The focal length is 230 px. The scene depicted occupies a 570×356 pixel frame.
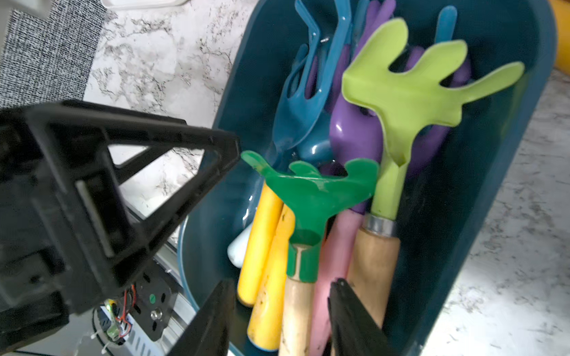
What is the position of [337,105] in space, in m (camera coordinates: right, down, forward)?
(0.033, -0.043, 0.143)

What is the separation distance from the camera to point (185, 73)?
28.9cm

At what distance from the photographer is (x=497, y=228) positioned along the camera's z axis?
155 millimetres

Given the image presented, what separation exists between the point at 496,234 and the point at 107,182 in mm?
220

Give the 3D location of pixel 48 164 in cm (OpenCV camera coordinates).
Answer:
(-8.0, -0.4, 7.5)

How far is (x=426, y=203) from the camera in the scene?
0.518ft

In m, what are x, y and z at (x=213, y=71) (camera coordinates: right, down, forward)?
(-0.086, -0.120, 0.268)

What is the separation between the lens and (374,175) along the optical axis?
0.12m

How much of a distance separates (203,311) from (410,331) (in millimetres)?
99

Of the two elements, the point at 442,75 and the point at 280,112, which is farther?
the point at 280,112

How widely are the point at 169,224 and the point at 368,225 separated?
0.11 m

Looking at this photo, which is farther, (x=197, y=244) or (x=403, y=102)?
(x=197, y=244)

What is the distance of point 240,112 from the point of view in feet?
0.57

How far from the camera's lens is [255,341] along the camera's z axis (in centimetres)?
16.0

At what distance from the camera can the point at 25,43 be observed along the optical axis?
1.214 feet

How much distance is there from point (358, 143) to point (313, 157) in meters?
0.03

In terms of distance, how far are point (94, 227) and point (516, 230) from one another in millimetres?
228

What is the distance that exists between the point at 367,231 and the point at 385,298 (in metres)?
0.04

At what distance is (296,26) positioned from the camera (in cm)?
16.8

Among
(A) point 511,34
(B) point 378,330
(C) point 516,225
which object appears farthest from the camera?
(C) point 516,225

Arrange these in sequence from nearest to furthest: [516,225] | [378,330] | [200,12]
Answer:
[378,330] → [516,225] → [200,12]

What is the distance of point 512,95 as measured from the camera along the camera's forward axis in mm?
106

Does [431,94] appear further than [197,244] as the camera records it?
No
